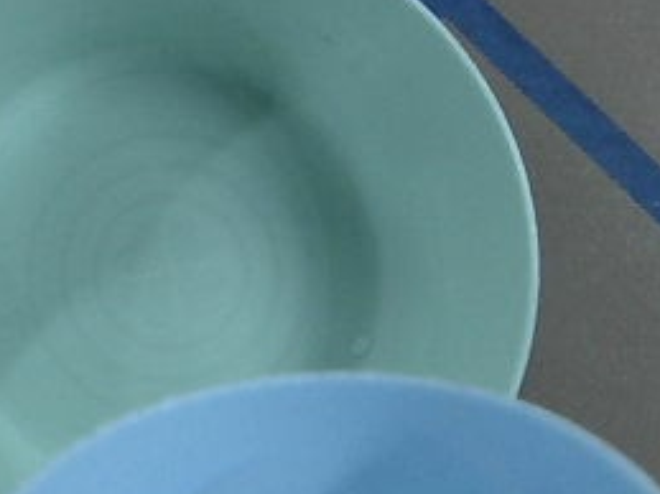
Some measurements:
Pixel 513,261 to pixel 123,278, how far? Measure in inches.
~3.0 inches.
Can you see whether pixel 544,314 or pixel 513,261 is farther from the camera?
Pixel 544,314.
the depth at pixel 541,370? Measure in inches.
~10.1 inches.
